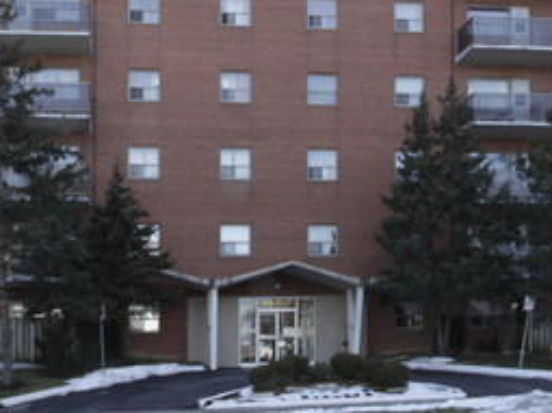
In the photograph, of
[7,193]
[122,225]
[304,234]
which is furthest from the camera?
[304,234]

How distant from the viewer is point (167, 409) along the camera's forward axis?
19.2m

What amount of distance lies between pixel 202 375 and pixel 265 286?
6.63 metres

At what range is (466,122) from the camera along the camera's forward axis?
3193cm

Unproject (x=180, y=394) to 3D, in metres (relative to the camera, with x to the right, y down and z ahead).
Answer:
(-2.13, 4.12, 22.02)

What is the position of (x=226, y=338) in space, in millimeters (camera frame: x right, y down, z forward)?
(-1722, 4434, 33748)

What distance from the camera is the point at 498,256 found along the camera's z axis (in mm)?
30457

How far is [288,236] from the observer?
33768 mm

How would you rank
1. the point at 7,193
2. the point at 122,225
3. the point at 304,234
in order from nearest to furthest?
1. the point at 7,193
2. the point at 122,225
3. the point at 304,234

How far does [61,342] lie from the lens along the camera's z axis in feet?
86.3

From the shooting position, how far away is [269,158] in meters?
33.8

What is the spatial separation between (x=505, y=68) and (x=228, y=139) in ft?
34.6

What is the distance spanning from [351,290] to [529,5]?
12865 millimetres

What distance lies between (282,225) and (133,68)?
7437mm

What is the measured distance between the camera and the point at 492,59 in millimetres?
34914

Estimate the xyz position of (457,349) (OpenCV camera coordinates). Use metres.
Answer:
(6.14, 4.79, 34.38)

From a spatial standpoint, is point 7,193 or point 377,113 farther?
point 377,113

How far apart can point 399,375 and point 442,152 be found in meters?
12.6

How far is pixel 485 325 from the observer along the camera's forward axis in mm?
35132

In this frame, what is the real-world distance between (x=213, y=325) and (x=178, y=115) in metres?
7.29

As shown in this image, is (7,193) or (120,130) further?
(120,130)

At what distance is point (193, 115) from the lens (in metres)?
33.2
